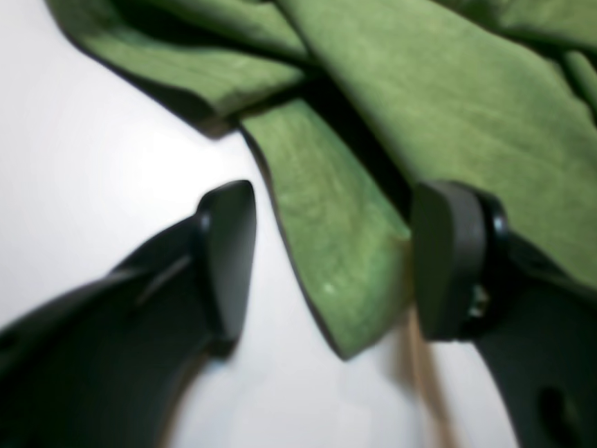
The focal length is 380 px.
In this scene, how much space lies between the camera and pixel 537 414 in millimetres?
67

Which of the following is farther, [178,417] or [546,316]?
[178,417]

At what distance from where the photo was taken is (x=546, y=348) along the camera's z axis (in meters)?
0.064

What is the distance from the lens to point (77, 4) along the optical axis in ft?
0.401

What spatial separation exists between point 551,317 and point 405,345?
6.0 cm

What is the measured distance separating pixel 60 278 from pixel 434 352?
110mm

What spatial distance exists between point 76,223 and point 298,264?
2.41 inches

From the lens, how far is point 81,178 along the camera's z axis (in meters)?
0.111

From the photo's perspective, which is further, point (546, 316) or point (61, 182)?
point (61, 182)

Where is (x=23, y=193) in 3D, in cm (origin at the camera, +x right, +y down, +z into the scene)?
(-7.1, -0.8, 10.6)

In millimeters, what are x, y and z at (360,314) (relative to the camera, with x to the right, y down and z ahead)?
(19, 28, 114)

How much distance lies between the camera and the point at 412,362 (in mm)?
117

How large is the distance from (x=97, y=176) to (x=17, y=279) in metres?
0.032

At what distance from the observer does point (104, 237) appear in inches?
4.23

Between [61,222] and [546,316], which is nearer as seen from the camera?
[546,316]

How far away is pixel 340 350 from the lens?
112 mm

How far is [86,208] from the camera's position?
0.357 ft

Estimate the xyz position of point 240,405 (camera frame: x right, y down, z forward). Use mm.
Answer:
(-16, 50, 105)

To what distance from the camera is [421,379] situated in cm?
11.6

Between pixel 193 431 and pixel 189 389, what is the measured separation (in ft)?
0.035

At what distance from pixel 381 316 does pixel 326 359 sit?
2.2cm
